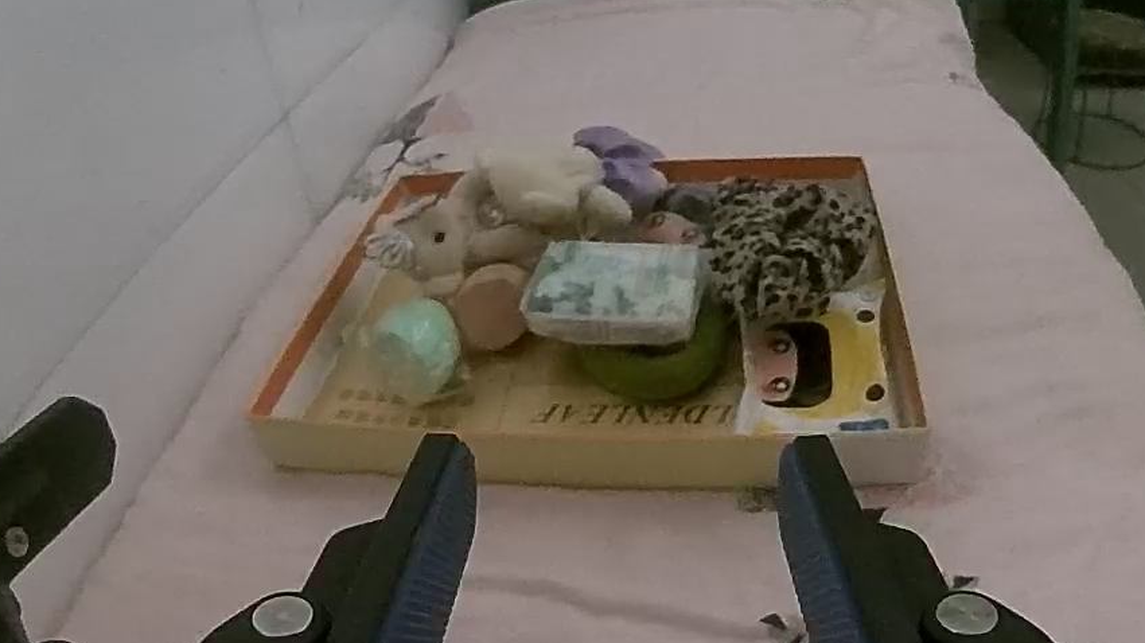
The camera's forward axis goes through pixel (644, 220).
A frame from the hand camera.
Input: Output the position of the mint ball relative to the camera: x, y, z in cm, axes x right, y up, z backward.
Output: [-9.8, -5.2, -37.4]
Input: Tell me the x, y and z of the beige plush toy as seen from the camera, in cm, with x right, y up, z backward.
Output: [-6.0, 2.2, -42.0]
